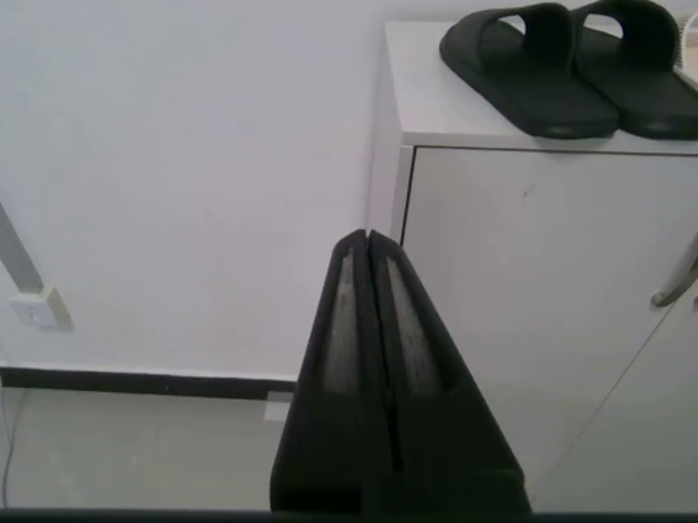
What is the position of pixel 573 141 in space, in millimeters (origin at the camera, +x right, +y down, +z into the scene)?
(139, -75, 302)

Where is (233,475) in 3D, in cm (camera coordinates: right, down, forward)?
(-21.8, 39.6, 84.9)

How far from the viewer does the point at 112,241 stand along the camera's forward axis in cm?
69.3

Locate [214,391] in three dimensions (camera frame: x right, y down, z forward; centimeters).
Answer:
(-27.6, 26.2, 93.0)

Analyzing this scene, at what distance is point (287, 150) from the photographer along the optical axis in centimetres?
60.1

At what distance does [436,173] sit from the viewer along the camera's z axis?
31.3 centimetres

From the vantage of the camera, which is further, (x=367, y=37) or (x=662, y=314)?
(x=367, y=37)

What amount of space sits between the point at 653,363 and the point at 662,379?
3.4 centimetres

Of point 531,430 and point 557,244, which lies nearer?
point 557,244

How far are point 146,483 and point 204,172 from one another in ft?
1.934

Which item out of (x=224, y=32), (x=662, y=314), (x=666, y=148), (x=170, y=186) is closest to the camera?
(x=666, y=148)

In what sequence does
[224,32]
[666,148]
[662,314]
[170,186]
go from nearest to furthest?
1. [666,148]
2. [662,314]
3. [224,32]
4. [170,186]

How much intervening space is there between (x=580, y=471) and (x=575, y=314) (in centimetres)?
32.5

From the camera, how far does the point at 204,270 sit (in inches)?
28.87

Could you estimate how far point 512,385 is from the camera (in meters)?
0.478

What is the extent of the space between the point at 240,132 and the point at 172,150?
9.5cm

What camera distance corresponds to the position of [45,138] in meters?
0.585

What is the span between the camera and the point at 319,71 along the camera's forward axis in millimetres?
541

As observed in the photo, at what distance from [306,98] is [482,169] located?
0.314 metres

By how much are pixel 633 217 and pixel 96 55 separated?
1.843ft

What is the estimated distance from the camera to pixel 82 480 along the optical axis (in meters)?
0.821

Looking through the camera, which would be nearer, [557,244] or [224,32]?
[557,244]

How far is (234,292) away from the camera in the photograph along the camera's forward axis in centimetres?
76.5
